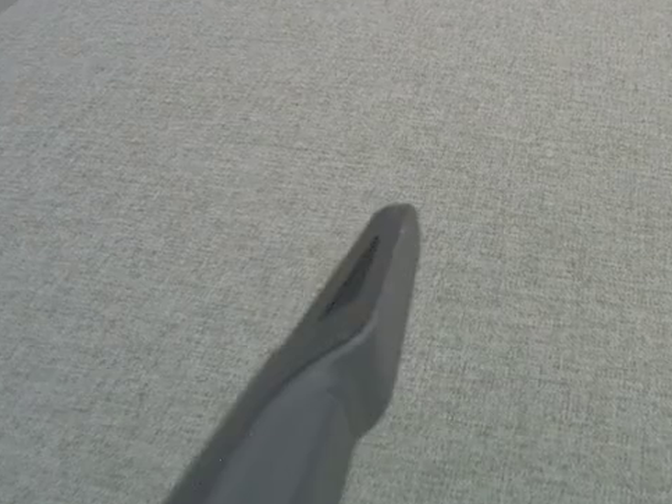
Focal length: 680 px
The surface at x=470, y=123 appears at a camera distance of 0.241 metres.
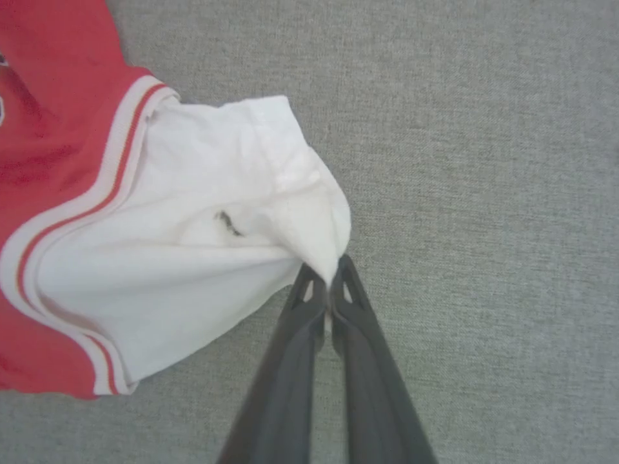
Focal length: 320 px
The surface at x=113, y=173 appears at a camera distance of 0.130 metres.
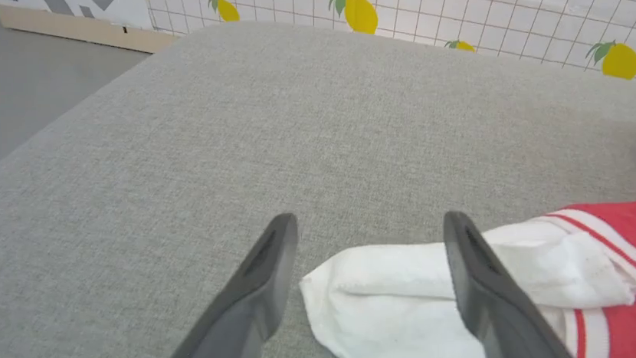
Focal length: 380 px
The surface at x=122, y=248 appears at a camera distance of 0.188 metres.
